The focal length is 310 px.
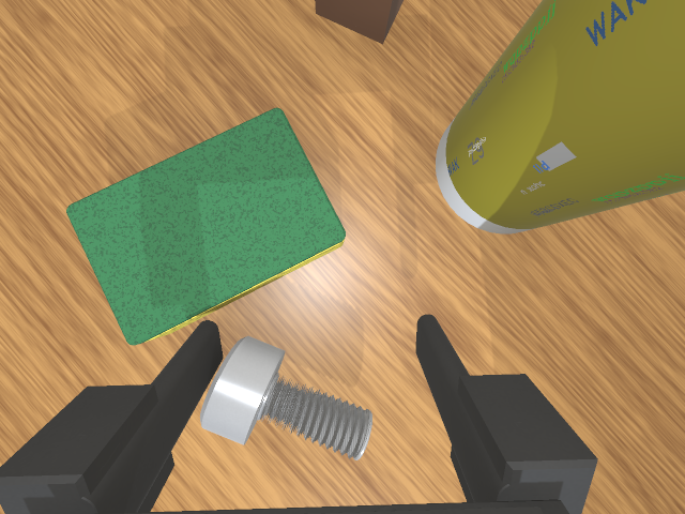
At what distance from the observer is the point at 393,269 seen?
156mm

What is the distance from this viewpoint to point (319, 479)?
0.484 feet

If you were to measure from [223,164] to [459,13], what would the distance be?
14.9 cm

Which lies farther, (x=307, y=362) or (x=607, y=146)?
(x=307, y=362)

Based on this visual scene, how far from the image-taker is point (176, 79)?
160 millimetres

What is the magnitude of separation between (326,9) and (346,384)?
0.612 ft

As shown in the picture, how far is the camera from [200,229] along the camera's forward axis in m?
0.13

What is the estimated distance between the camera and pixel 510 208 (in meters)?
0.12

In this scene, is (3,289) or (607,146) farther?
(3,289)

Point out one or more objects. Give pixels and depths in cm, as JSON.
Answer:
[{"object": "bolt", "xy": [289, 405], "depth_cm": 12.5}, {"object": "sponge", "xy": [206, 227], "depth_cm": 12.6}]

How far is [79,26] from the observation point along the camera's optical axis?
16.0 centimetres

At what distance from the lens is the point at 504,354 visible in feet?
0.51

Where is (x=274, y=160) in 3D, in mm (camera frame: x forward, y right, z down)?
(129, -28, -40)

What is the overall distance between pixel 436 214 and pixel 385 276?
41 millimetres

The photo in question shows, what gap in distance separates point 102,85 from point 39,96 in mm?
31

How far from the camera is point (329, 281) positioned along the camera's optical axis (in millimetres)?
155

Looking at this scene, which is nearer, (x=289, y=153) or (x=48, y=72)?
(x=289, y=153)

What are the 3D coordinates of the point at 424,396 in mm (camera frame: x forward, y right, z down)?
(152, 39, 67)
